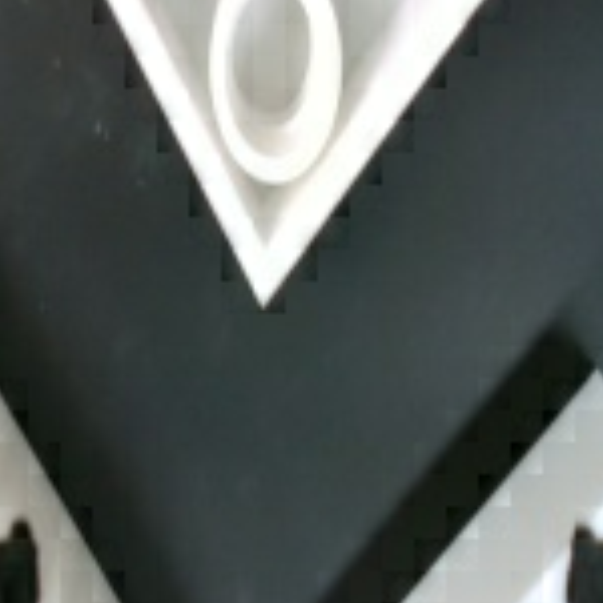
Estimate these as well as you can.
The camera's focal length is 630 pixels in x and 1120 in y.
How far from the camera would you say the surface at x=14, y=315 is?
(A) 11.6 cm (B) 19.1 cm
B
How far is the surface at x=424, y=34 from where the picture was taken?
(A) 10.1 cm (B) 15.6 cm
B
How much distance separates the camera from the surface at x=347, y=428?
(A) 20.9 cm (B) 12.2 cm
A
Could you tell me how far apart the surface at x=416, y=500 and the surface at x=472, y=287 really are?
(A) 9.1 cm (B) 4.5 cm
B
